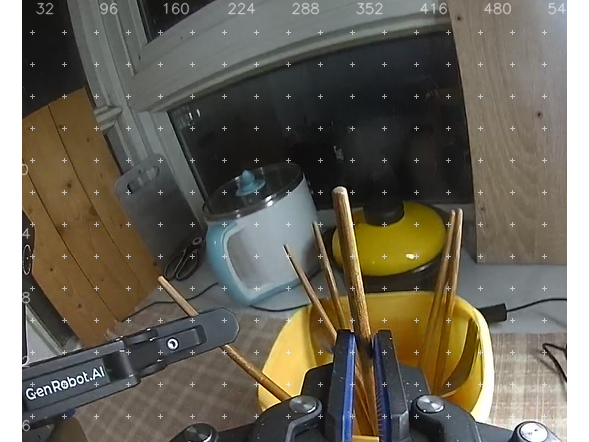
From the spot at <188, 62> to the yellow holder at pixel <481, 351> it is 60.5 cm.
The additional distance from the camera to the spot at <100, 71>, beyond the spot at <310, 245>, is 9.3 cm.
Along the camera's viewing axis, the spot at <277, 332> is 43.9 cm out.
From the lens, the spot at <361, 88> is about 49.8 cm away.
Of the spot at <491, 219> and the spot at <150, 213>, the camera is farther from the spot at <150, 213>.
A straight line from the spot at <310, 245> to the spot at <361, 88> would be 25.8 cm long.
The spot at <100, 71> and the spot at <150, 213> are 34.5 cm apart.
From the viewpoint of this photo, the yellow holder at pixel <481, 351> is 16.6 cm away.
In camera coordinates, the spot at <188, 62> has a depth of 54.0 cm.
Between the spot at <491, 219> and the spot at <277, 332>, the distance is 32.3 cm.
